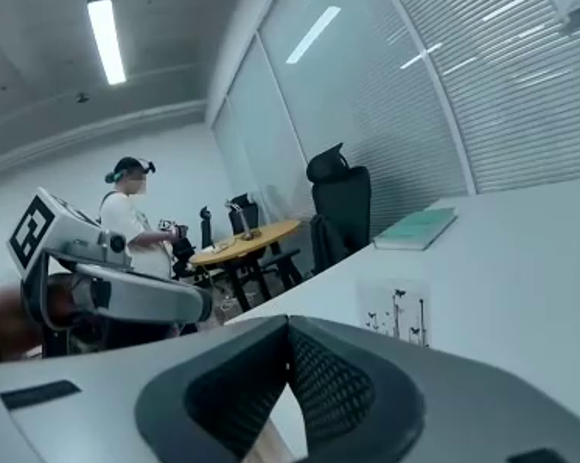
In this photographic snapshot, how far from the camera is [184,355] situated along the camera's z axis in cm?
7.5

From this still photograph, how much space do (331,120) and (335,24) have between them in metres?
0.592

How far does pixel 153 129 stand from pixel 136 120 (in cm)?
42.1

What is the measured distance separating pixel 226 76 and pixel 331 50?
1813mm

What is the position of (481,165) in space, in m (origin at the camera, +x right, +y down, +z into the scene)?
(0.767, -0.246, 0.758)

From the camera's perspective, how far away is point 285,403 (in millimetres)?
302

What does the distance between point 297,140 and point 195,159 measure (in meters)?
2.515

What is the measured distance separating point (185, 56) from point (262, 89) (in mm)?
2242

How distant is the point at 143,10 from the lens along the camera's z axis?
5.738 ft

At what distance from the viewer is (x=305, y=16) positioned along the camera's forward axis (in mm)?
1157

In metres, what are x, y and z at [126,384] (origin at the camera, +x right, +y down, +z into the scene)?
(-0.045, 0.043, 0.052)

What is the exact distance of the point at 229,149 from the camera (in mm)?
3297

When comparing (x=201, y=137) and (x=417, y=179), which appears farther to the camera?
(x=201, y=137)

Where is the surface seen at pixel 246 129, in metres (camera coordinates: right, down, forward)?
(-0.511, -1.172, 2.533)

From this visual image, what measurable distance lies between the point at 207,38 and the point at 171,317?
12.093 feet

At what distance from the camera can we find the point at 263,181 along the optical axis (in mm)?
2662

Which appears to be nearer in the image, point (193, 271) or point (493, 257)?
point (493, 257)

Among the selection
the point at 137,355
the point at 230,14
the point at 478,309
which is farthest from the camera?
the point at 230,14

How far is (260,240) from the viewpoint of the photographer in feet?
5.805

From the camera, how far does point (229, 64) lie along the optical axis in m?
2.245

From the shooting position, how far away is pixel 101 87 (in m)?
2.468

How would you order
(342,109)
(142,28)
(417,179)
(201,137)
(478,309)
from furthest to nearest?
(201,137) → (142,28) → (342,109) → (417,179) → (478,309)
